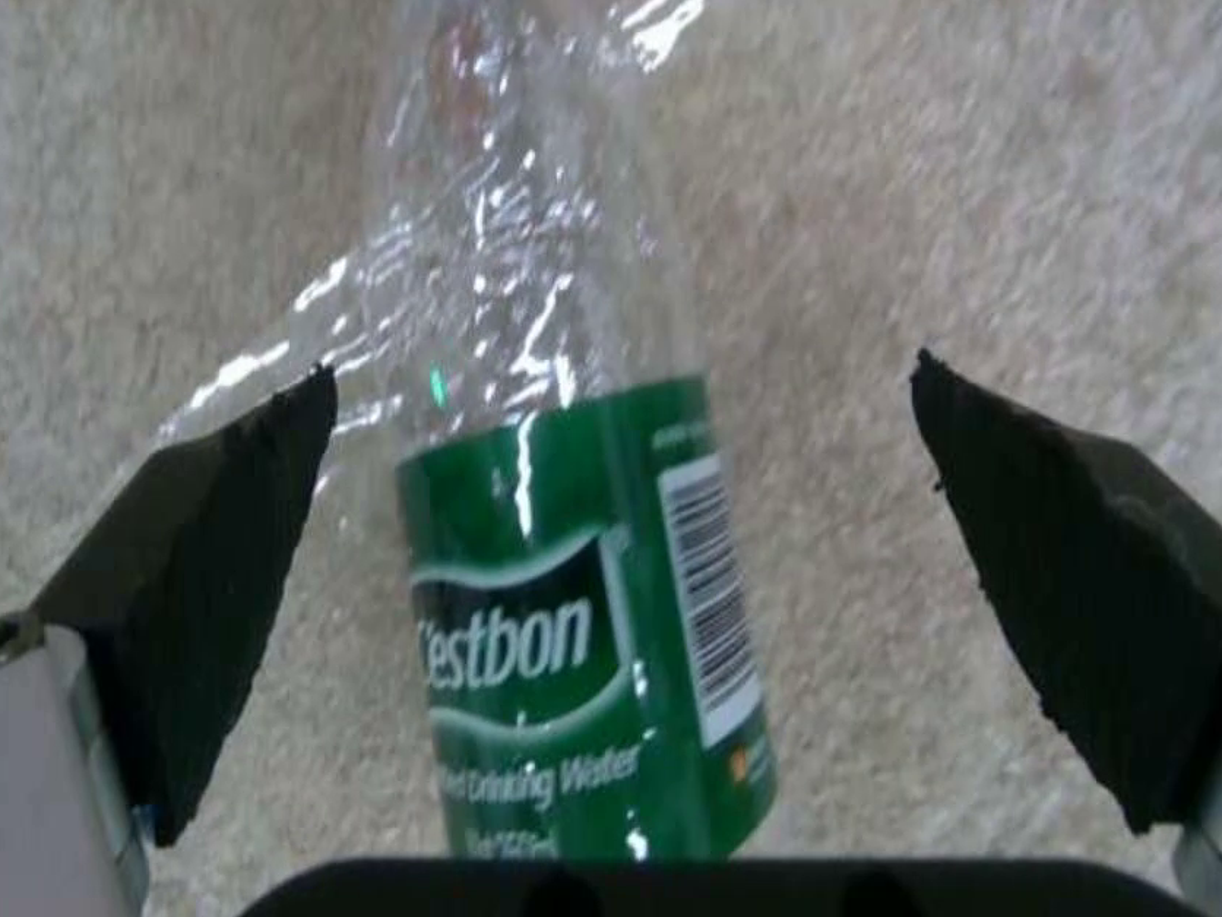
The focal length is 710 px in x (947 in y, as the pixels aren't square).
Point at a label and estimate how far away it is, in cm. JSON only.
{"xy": [597, 711], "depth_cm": 10.2}
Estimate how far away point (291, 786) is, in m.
0.161
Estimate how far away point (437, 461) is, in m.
0.108
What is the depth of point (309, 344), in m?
0.162
